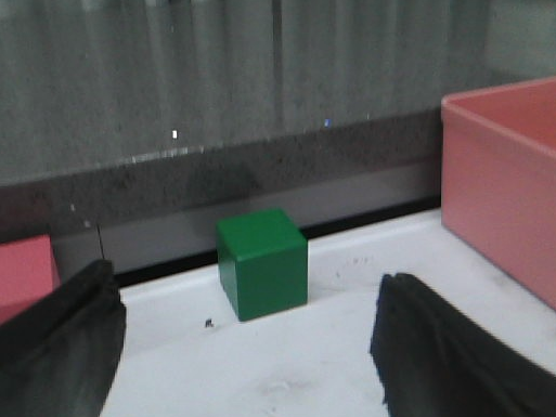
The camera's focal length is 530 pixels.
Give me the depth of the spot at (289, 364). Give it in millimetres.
310 mm
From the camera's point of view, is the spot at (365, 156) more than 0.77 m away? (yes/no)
no
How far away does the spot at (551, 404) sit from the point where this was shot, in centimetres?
7 cm
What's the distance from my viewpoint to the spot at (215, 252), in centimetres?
39 cm
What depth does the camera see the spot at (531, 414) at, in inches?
3 in
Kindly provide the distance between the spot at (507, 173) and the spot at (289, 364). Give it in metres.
0.18 m
